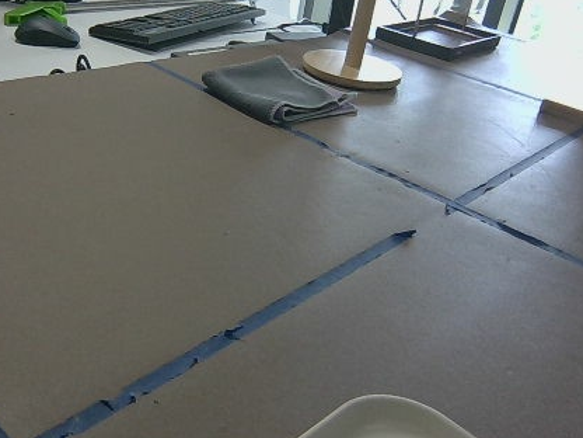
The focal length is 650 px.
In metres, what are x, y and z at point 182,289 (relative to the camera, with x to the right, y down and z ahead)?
(-0.063, 0.041, 0.378)

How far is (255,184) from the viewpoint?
0.517m

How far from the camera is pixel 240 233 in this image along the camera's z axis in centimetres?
44.6

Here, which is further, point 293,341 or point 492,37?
point 492,37

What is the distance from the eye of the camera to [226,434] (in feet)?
0.958

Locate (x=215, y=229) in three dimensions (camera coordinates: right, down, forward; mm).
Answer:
(-52, 7, 445)

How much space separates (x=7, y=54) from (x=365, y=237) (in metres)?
0.773

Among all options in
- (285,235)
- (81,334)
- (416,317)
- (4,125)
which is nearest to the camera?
(81,334)

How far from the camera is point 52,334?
324 mm

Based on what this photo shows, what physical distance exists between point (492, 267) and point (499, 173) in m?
0.189

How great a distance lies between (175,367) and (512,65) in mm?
881

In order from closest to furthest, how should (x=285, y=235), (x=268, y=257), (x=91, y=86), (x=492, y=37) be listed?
(x=268, y=257) → (x=285, y=235) → (x=91, y=86) → (x=492, y=37)

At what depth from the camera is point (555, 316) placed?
16.91 inches

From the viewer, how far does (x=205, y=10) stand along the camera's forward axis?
138.4 cm

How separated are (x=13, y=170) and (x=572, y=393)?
1.270 feet

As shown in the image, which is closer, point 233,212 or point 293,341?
point 293,341

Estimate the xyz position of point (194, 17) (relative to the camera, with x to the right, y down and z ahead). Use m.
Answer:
(-0.196, -0.406, 1.287)

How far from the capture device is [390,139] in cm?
65.7

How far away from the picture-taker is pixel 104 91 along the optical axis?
0.636 meters

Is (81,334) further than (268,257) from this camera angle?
No

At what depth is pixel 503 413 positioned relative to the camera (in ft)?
1.118

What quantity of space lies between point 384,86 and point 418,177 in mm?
245

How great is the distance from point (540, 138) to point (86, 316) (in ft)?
1.877
